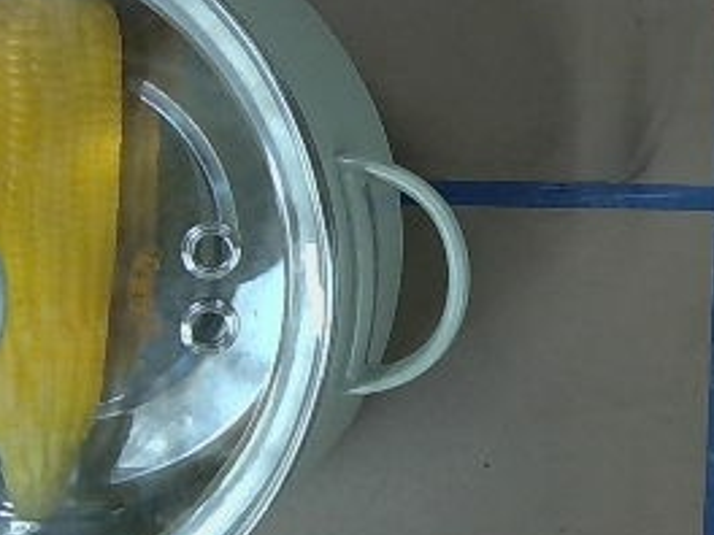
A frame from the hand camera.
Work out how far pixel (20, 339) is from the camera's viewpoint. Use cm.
41.9 centimeters
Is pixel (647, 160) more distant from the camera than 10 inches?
yep
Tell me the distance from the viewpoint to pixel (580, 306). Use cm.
48.6 centimeters
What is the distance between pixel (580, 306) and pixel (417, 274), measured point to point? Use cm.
6.5 centimeters
